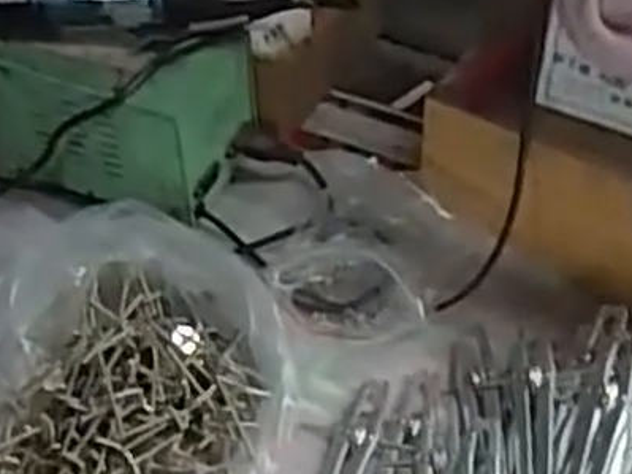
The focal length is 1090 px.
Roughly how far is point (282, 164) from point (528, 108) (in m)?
0.165

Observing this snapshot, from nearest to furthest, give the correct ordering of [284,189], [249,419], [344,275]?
[249,419] → [344,275] → [284,189]

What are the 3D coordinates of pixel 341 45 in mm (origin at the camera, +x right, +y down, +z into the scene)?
(18, -139, 802)

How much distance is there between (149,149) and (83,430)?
6.71 inches

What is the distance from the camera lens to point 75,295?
573 mm

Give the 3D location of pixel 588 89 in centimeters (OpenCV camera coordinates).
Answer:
(14.1, -7.6, 57.0)

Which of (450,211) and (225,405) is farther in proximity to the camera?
(450,211)

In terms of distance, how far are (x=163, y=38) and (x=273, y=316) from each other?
0.179m

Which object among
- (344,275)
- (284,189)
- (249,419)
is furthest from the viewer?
(284,189)

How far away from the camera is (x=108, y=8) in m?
0.620

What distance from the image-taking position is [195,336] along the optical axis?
1.864ft

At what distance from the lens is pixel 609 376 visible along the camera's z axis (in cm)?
54.2

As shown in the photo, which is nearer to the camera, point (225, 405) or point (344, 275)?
point (225, 405)

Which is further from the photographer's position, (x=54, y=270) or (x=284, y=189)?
(x=284, y=189)

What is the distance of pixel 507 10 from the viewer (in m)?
0.754

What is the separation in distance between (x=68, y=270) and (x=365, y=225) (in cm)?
17.3

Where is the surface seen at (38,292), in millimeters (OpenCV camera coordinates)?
(-148, 30, 578)

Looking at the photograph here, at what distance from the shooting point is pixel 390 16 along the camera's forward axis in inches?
32.05

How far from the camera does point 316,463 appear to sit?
21.90 inches

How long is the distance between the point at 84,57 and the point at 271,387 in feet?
0.763

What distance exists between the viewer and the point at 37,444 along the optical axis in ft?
1.792

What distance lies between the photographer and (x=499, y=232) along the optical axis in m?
0.612

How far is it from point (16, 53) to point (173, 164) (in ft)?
0.369
